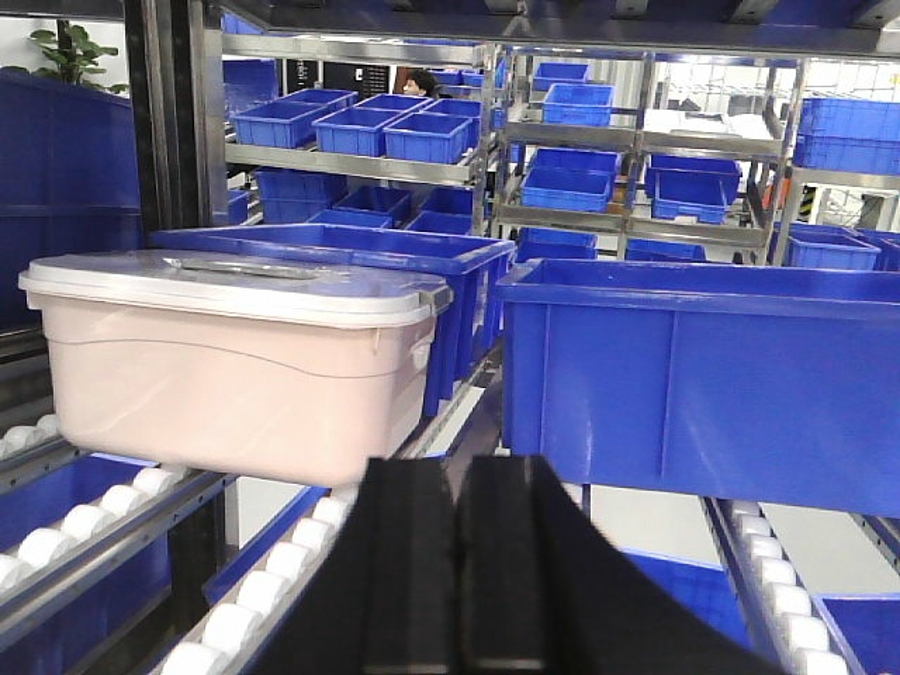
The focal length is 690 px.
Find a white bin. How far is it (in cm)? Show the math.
Location: (224, 374)
Opposite edges: (47, 350), (424, 382)
Size in the image = √((424 − 47)² + (382 − 350)²) = 378 px
Actual size ≈ 30.0 cm
Depth = focal length × actual size / size in the image = 690 × 30.0 / 378 = 54.8 cm
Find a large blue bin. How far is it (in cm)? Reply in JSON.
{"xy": [703, 380], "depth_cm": 55.6}
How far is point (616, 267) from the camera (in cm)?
81.9
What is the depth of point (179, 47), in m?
0.886
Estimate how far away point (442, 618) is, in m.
0.079
